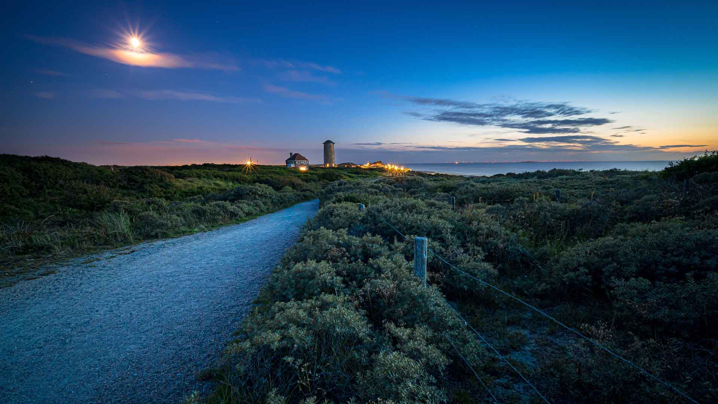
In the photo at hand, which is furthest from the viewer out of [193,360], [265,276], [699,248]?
[265,276]

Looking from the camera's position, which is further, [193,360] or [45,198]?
[45,198]

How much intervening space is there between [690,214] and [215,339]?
13.3 meters

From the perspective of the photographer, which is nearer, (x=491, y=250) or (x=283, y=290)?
(x=283, y=290)

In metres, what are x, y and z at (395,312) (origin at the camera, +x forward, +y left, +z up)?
(3.86, -0.50, -1.50)

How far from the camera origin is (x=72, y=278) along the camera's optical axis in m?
6.48

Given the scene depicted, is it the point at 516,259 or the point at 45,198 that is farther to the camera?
the point at 45,198

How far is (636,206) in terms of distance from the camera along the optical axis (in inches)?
380

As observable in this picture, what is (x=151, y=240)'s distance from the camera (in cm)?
1005

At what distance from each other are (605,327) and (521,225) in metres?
6.57

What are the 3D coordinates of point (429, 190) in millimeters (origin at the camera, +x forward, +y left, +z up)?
(22438, -5575, 877)

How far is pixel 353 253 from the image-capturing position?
581 cm

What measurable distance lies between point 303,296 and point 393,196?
1285 cm

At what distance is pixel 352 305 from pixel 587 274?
4.69 meters

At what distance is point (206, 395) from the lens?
3.16m

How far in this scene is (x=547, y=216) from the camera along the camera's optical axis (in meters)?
9.54

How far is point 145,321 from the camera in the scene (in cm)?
474

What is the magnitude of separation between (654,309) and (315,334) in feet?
14.8

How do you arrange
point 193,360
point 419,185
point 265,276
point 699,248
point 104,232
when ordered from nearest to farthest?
1. point 193,360
2. point 699,248
3. point 265,276
4. point 104,232
5. point 419,185

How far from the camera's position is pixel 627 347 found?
3494 millimetres

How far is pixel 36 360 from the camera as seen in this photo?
12.4 feet

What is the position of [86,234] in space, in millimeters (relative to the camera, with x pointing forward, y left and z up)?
(9172, 8866, -1063)

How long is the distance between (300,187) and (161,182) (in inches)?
502
